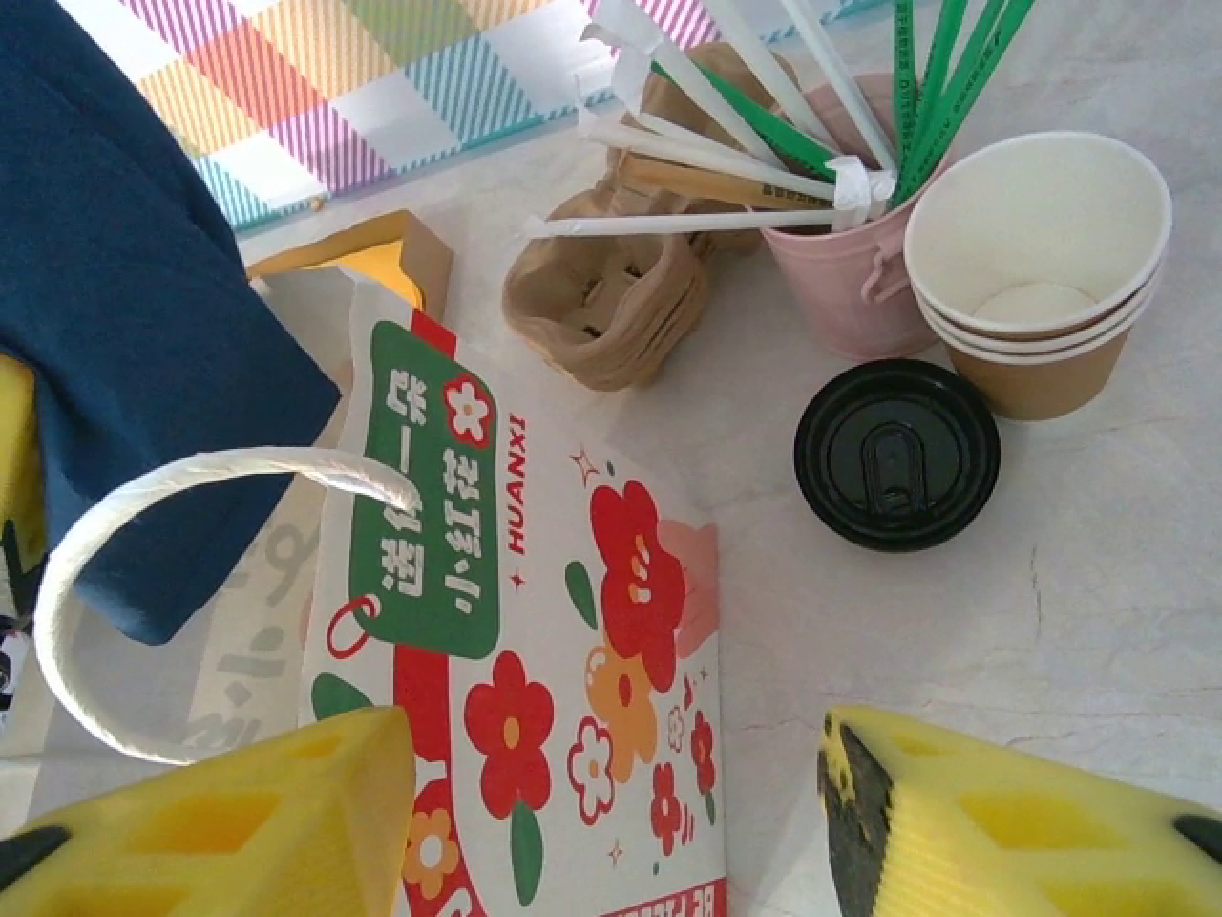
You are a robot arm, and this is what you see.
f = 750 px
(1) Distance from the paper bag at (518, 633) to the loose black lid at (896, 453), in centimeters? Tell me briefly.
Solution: roughly 21.9 cm
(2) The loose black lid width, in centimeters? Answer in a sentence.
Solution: It measures about 9.0 cm.
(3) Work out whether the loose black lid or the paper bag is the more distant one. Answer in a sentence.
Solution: The loose black lid is deeper.
